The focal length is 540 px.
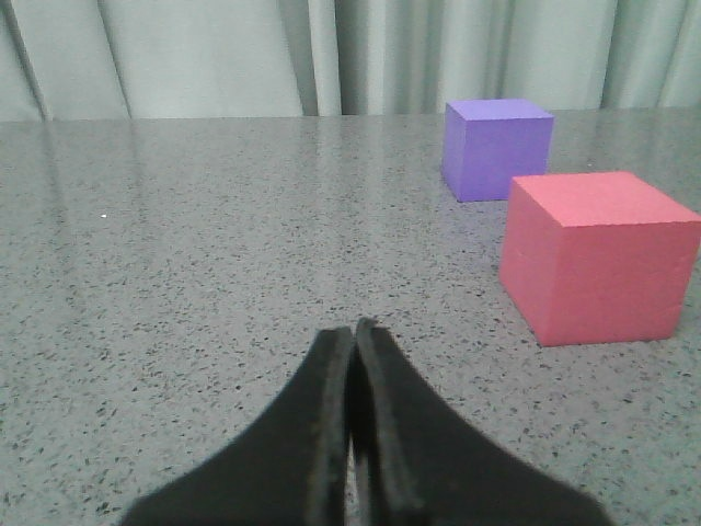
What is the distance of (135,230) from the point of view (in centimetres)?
35.3

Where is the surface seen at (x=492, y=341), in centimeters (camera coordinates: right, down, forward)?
(6.3, 4.6, 24.2)

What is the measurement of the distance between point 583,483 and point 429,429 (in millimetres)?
132

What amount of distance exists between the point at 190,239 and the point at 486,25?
1.449ft

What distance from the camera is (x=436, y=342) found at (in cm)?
24.2

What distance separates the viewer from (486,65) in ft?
2.109

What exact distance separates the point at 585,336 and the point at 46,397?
0.226 metres

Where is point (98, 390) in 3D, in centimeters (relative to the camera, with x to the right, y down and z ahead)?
(-10.2, 6.1, 21.8)

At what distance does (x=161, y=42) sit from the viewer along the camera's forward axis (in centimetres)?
59.0

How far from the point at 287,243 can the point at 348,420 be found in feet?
0.797

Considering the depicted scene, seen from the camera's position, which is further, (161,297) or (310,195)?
(310,195)

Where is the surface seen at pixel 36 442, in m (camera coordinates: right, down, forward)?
(-0.113, 0.073, 0.195)

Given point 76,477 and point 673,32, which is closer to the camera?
point 76,477

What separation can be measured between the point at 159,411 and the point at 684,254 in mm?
219

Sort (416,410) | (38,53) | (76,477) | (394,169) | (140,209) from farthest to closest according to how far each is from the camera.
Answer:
(38,53) → (394,169) → (140,209) → (76,477) → (416,410)

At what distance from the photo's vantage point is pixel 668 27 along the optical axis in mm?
604

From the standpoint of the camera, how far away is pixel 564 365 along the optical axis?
8.95 inches

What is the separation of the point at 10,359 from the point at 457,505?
24.2 centimetres

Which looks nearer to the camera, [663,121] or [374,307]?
[374,307]

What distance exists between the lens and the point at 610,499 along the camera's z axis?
17.1cm

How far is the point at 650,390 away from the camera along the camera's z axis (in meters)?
0.213

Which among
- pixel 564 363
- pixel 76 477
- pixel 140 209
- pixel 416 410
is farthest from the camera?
pixel 140 209

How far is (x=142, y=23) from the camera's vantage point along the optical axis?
1.909 ft
